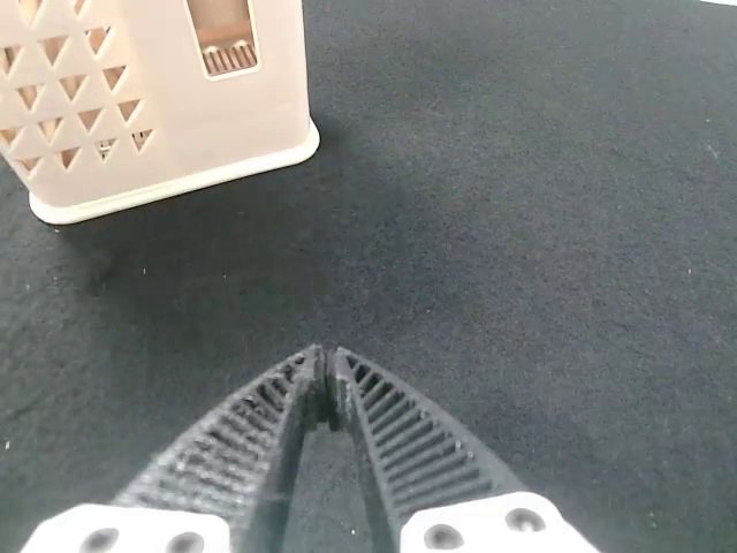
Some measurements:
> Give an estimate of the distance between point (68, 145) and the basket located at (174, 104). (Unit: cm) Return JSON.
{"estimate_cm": 5}
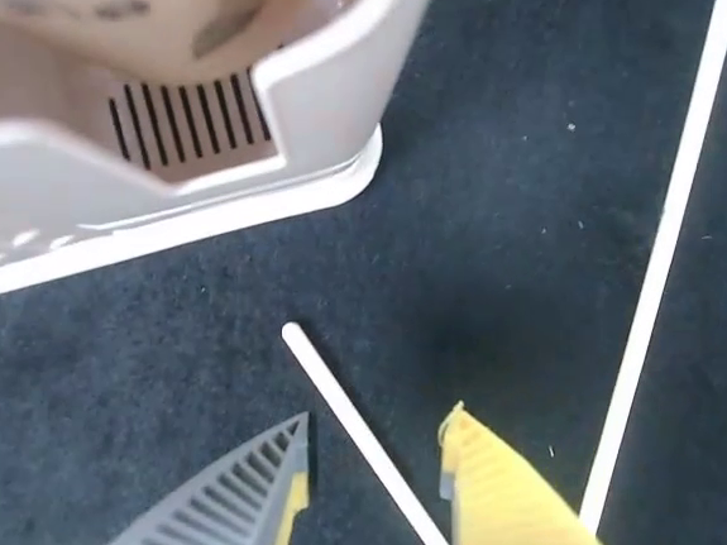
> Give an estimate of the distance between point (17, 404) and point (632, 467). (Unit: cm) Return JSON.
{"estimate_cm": 20}
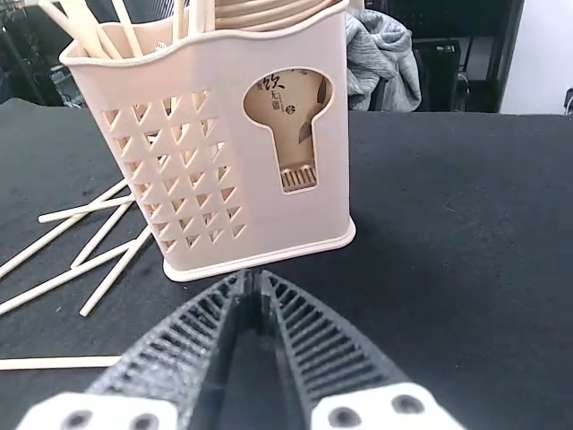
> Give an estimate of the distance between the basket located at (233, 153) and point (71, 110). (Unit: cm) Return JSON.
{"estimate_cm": 41}
